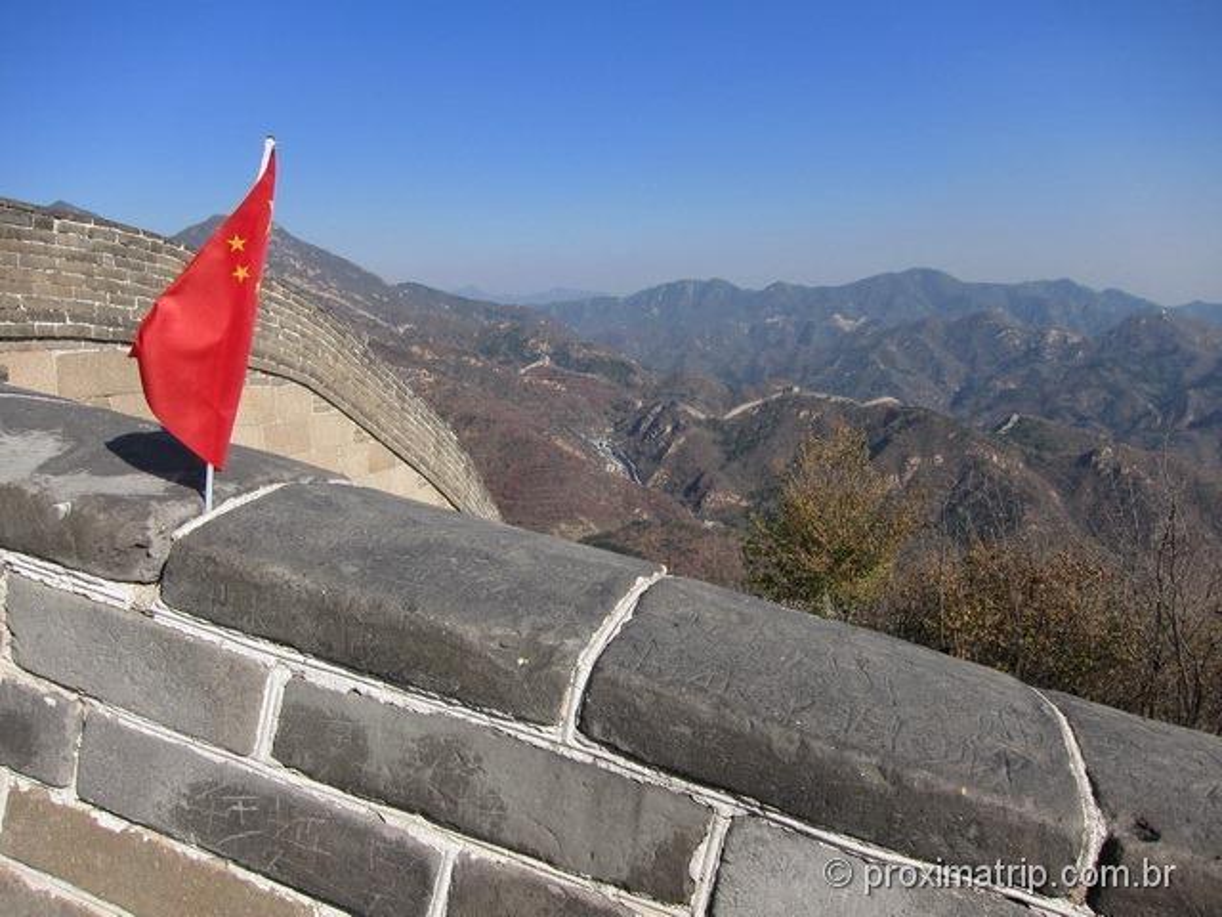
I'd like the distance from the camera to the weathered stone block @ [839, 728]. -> approx. 28.6 in
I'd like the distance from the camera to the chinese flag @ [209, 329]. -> approx. 36.3 in
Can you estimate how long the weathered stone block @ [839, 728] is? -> approx. 12.9 in
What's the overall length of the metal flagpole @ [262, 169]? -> approx. 12.2 in
